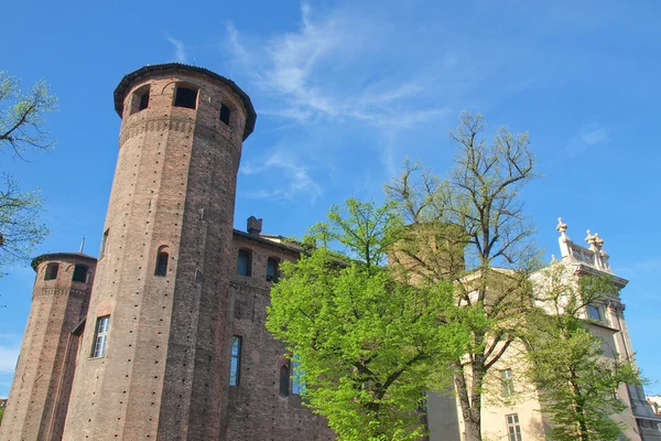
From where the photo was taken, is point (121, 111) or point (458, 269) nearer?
point (458, 269)

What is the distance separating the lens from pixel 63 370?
29.8 m

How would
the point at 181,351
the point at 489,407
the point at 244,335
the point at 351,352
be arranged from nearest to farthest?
the point at 351,352 → the point at 181,351 → the point at 244,335 → the point at 489,407

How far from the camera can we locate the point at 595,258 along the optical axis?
3338 cm

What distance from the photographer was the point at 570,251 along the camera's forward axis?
104 feet

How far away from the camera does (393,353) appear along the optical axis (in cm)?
1523

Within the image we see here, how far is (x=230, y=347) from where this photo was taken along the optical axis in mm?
22156

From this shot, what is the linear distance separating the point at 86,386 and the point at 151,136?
9.89 meters

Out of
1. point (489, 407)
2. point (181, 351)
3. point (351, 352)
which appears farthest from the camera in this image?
point (489, 407)

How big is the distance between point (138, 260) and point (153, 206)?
7.31 feet

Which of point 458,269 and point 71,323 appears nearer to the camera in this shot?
point 458,269

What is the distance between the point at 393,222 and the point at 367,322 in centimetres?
371

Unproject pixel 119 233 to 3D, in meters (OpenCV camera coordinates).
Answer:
(-8.08, 0.49, 20.78)

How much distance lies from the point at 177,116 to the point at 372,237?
10520mm

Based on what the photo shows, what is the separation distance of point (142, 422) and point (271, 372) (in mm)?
6585

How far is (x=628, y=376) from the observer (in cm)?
2052

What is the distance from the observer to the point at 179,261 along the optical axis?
2019 cm

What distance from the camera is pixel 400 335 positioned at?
15.4m

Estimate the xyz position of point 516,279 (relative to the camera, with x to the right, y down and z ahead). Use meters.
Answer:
(6.54, 2.08, 19.12)

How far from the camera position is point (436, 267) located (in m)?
20.3

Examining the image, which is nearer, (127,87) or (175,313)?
(175,313)

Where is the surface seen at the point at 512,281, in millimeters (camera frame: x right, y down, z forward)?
(6470, 2170, 19250)

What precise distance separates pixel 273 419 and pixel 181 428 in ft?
16.8
